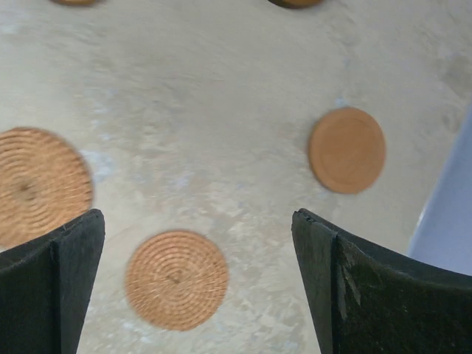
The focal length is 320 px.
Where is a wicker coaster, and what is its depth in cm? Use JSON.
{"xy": [176, 273], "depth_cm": 30.7}
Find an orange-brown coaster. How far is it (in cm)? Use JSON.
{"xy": [346, 144], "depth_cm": 33.3}
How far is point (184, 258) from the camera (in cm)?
30.8
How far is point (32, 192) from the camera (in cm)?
27.7
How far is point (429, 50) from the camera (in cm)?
35.5
